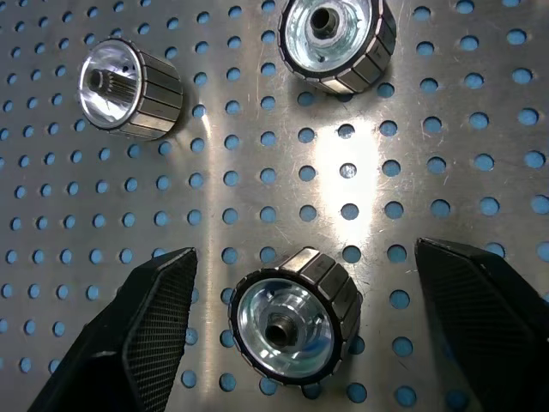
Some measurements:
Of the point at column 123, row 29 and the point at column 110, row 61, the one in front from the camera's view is the point at column 110, row 61.
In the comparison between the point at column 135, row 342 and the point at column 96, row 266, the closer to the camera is the point at column 135, row 342.
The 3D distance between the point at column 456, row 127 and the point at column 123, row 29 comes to 173 mm.
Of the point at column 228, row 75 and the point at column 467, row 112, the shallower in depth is the point at column 467, row 112.
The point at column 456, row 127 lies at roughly 126 mm from the camera.
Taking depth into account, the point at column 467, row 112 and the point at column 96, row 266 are 177 mm apart.
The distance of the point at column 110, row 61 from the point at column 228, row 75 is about 53 mm.
